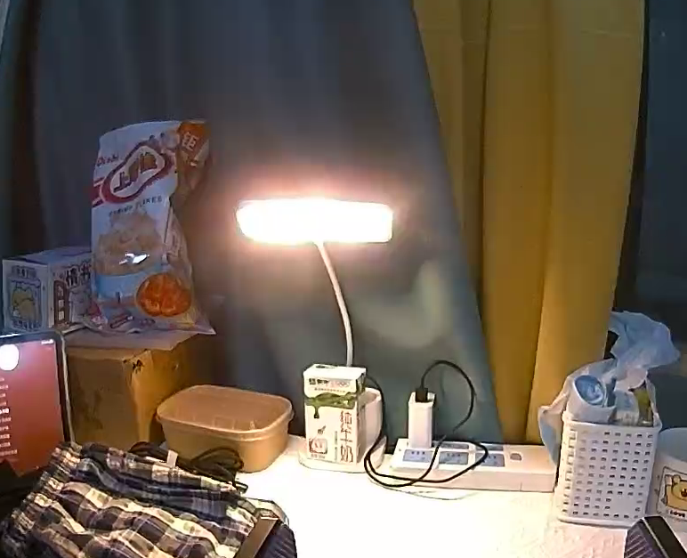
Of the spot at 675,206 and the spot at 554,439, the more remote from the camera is the spot at 675,206.
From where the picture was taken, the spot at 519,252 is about 556 mm away.
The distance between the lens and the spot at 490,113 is 542 mm.
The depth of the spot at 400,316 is 606 mm.
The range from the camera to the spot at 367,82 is 543 mm.
